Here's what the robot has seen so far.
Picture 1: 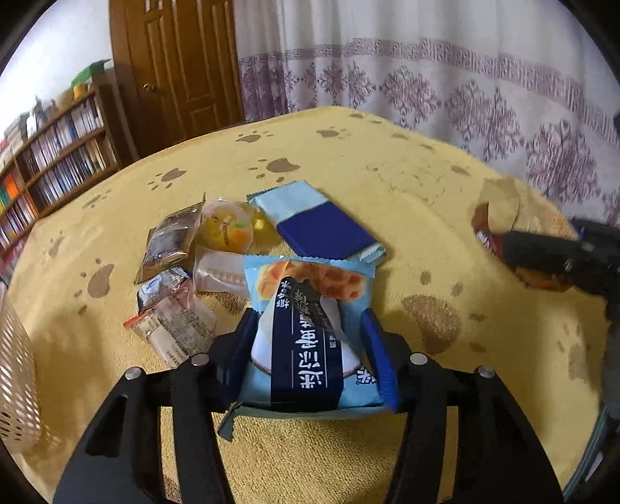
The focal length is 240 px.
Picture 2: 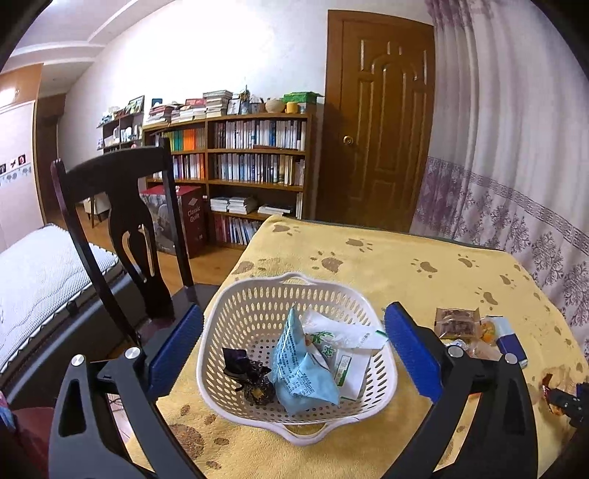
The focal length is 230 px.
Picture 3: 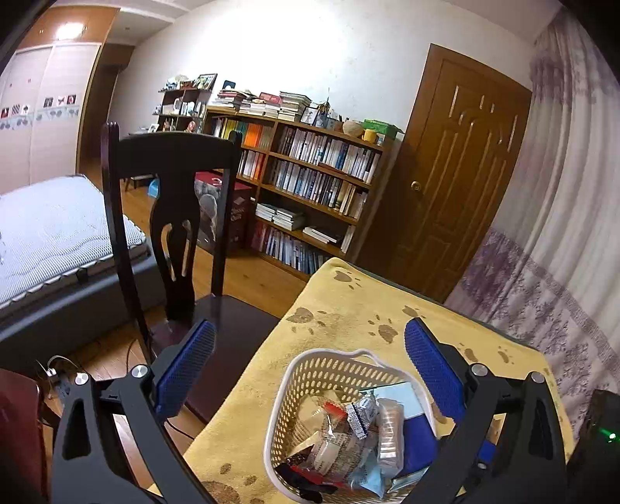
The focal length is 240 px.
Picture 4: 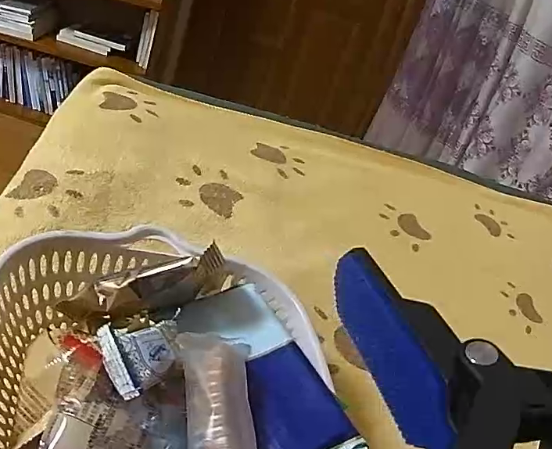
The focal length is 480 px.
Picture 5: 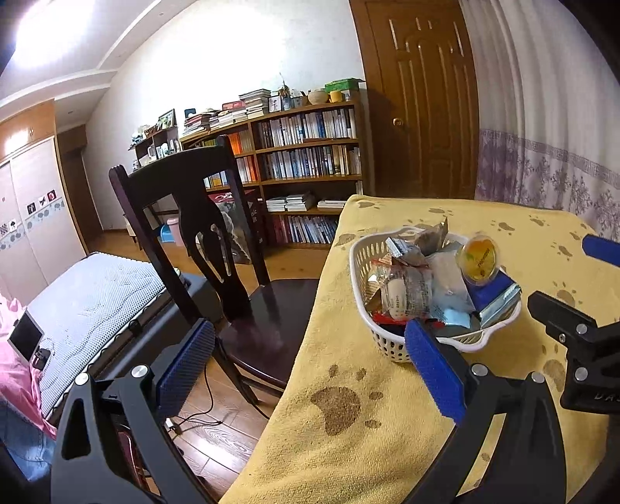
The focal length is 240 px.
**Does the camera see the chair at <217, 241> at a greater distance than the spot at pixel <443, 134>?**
no

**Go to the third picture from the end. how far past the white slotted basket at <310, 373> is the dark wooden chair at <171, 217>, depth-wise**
approximately 28.6 centimeters

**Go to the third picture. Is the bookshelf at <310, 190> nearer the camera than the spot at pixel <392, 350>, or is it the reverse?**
the spot at pixel <392, 350>

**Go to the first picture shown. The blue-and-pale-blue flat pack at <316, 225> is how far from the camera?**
approximately 17.9 centimeters

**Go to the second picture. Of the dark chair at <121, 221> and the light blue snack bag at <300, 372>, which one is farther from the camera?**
the dark chair

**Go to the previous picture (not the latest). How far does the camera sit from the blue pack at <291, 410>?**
approximately 20.0 centimeters

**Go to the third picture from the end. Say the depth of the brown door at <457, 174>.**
approximately 135.6 centimeters

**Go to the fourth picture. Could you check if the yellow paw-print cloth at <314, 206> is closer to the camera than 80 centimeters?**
yes

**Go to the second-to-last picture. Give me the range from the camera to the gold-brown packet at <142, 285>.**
approximately 21.0 centimeters

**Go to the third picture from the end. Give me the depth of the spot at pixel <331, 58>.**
approximately 142.7 centimeters

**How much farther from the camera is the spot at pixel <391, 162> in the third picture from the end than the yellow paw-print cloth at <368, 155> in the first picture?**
122.5 centimeters

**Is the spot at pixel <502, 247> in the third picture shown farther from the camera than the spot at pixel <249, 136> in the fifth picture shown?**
no

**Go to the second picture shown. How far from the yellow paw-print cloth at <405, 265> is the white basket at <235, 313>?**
approximately 35.5 centimeters

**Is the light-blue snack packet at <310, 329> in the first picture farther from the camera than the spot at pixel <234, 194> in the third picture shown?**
no

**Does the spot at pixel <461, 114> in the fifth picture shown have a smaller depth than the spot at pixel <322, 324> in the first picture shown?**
no

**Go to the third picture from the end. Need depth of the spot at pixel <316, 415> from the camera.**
approximately 16.9 centimeters

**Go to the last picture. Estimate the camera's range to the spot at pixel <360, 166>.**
approximately 152.4 centimeters

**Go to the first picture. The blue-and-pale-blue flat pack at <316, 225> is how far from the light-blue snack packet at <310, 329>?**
approximately 10.2 centimeters

